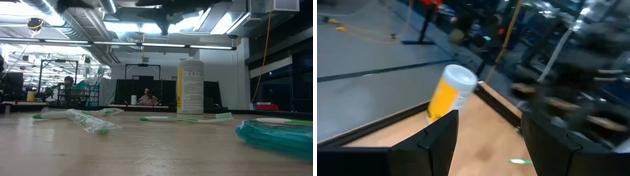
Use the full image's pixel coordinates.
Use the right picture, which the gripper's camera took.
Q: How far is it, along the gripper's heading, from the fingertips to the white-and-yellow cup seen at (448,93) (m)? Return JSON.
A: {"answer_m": 0.344}
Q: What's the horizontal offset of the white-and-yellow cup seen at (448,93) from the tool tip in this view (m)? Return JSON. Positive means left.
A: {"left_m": 0.091}
